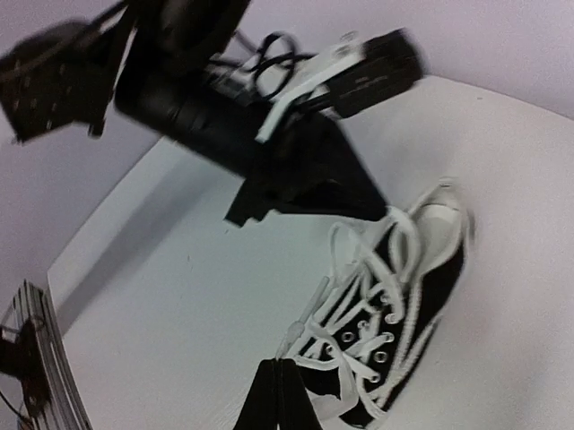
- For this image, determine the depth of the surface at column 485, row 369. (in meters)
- Estimated at 0.191 m.
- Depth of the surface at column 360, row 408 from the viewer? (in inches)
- It's roughly 7.2 in from the lens.
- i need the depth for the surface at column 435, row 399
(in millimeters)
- Maybe 196 mm.
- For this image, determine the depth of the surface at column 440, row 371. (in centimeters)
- Estimated at 20.7 cm.
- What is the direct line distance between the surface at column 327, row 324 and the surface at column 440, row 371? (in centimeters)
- Roughly 10.6 cm in a straight line.
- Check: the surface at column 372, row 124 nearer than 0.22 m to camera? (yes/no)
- No
